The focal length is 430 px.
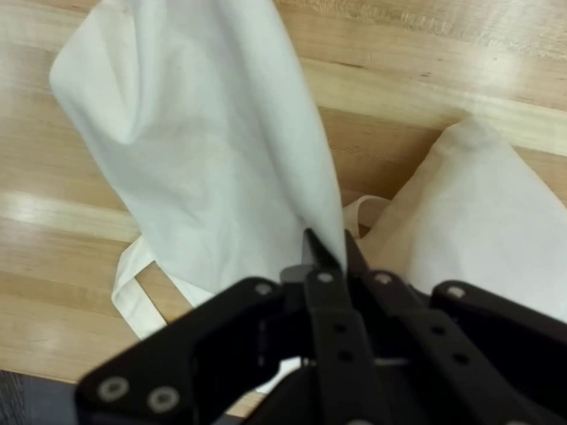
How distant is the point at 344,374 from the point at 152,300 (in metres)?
0.30

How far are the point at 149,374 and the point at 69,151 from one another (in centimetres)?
25.1

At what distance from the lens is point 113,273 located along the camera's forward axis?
33.9cm

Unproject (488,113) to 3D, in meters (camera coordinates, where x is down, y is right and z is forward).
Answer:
(-0.061, 0.126, 0.278)

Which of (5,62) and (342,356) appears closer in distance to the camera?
(342,356)

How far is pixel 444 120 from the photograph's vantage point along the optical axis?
0.28m

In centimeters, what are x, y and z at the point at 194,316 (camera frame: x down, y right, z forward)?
(2.5, -2.2, 10.5)

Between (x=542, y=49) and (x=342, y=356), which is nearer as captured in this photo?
(x=342, y=356)

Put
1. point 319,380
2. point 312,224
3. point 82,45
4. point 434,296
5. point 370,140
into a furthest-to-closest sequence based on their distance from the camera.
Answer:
point 370,140 > point 82,45 > point 312,224 > point 434,296 > point 319,380

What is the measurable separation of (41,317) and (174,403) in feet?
1.12

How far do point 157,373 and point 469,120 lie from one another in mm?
249

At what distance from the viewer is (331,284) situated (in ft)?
0.41

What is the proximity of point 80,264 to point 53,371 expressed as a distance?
0.440 feet

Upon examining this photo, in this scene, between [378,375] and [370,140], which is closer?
[378,375]

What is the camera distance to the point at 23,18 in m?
0.25

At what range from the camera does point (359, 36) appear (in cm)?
25.7

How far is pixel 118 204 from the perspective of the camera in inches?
12.22

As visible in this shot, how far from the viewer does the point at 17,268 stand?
0.34 metres

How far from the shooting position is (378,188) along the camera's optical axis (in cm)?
30.1

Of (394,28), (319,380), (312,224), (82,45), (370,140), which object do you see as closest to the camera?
(319,380)

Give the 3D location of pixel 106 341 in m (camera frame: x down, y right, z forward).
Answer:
(0.115, -0.157, 0.374)

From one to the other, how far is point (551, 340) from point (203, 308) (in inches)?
3.23

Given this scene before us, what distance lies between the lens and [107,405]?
77 millimetres
